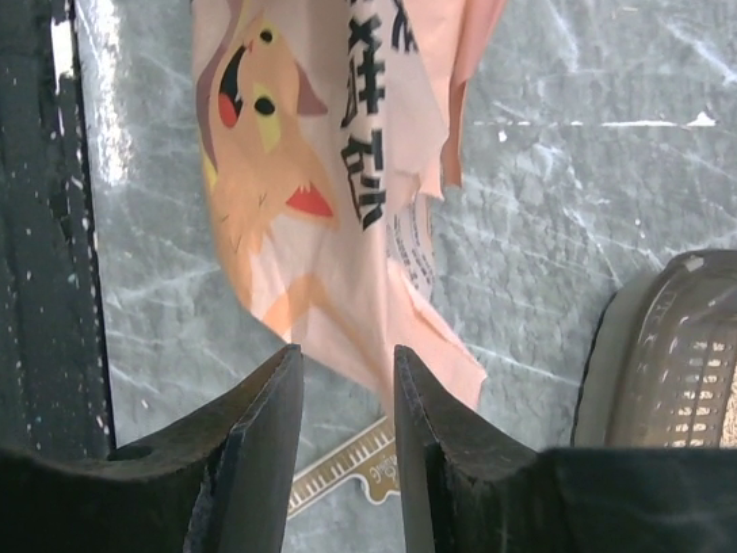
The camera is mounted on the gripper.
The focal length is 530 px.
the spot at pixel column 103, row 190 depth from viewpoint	0.303 metres.
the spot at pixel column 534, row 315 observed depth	0.371 metres.
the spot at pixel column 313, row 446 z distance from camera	0.341 metres.
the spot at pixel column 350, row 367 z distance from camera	0.201 metres.
